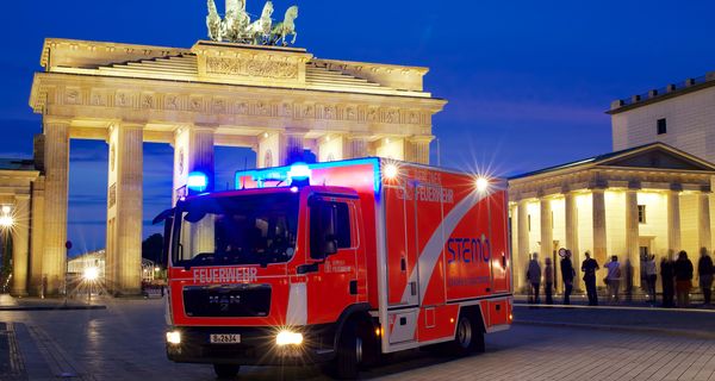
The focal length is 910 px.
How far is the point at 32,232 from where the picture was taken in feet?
172

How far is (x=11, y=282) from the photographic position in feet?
176

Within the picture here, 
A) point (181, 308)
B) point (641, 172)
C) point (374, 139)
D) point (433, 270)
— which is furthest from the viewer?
point (374, 139)

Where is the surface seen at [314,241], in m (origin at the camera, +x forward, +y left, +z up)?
(13.17, 0.63, -0.74)

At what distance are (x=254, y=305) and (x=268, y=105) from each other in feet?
155

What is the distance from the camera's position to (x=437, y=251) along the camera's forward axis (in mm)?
16406

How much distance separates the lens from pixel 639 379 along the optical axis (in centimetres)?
1335

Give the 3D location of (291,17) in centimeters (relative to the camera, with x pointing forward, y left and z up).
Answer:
(6153, 449, 1177)

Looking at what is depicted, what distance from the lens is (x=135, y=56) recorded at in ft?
188

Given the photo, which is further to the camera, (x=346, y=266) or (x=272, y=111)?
(x=272, y=111)

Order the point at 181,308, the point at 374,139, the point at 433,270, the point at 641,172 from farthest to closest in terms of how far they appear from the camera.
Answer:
the point at 374,139 → the point at 641,172 → the point at 433,270 → the point at 181,308

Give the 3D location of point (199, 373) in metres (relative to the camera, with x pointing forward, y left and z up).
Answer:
(15.44, 2.69, -3.11)

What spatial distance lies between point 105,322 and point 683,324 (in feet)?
57.3

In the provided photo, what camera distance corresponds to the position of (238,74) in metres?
59.6

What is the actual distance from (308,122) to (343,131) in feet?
8.80

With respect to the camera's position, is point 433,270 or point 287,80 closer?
point 433,270

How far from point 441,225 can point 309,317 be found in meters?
4.32

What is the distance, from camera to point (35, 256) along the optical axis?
52.5 m

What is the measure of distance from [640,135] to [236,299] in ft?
207

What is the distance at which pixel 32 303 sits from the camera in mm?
43188

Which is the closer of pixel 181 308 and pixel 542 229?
pixel 181 308

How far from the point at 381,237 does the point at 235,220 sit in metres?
2.48

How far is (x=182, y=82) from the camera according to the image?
56875mm
